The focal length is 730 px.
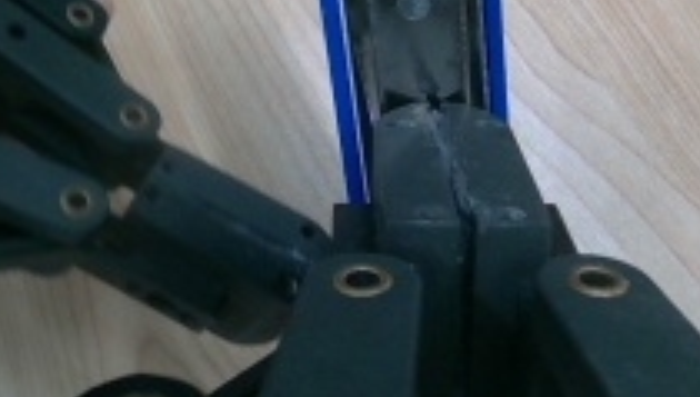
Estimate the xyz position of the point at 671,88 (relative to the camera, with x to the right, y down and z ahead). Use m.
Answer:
(0.085, -0.029, 0.187)

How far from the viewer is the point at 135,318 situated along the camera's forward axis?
0.174 metres

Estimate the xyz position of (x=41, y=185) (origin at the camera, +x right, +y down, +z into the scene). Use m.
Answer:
(-0.047, -0.002, 0.112)

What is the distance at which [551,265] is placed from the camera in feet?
0.240

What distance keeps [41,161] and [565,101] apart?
13.0 cm

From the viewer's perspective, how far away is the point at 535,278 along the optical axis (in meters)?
0.073

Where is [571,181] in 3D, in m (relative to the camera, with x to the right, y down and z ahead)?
(0.055, -0.004, 0.179)

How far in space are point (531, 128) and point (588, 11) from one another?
4.2 centimetres

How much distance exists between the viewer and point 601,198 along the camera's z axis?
176mm

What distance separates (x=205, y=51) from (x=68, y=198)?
3.85 inches

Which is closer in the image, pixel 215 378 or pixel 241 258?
pixel 241 258

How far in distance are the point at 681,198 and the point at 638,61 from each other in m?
0.040

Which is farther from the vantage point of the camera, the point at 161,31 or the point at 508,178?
the point at 161,31

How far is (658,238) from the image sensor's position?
171 mm

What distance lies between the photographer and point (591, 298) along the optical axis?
0.068 metres

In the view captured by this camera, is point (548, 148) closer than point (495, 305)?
No

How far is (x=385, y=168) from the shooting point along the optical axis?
0.285ft

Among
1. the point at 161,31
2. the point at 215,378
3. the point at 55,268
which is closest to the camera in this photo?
the point at 55,268

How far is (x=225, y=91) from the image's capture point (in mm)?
197

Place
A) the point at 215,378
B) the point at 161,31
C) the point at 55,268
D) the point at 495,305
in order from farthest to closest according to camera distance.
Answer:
the point at 161,31 > the point at 215,378 > the point at 55,268 > the point at 495,305

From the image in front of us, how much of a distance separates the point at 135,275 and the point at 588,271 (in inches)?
3.11

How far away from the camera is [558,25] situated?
7.78 inches

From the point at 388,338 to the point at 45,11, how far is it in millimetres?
96
